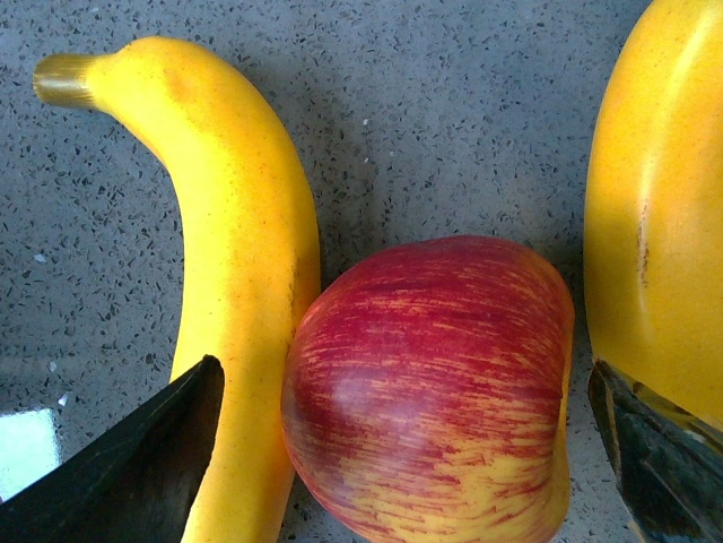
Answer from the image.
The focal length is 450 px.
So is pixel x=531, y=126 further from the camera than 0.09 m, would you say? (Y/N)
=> Y.
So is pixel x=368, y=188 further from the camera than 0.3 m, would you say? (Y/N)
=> N.
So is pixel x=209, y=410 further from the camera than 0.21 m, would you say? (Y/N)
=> N.
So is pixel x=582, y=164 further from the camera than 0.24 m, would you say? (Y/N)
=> N.
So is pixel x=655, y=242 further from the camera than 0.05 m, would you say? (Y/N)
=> Y.
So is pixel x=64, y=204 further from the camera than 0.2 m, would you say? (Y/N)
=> N.
